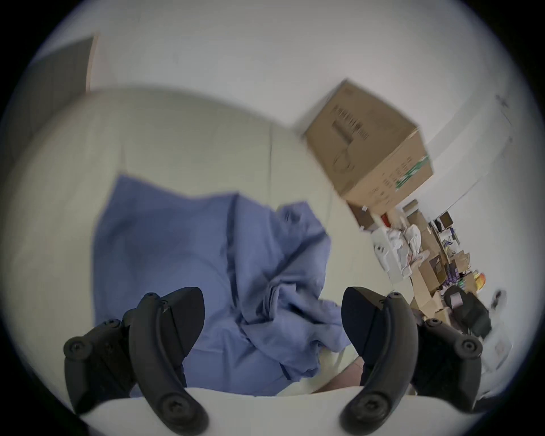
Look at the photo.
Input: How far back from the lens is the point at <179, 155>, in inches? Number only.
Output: 14.8
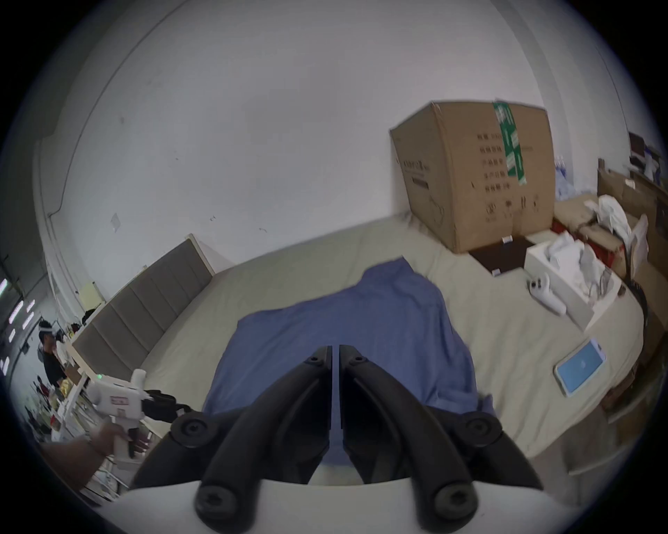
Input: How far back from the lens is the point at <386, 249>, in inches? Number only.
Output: 30.9
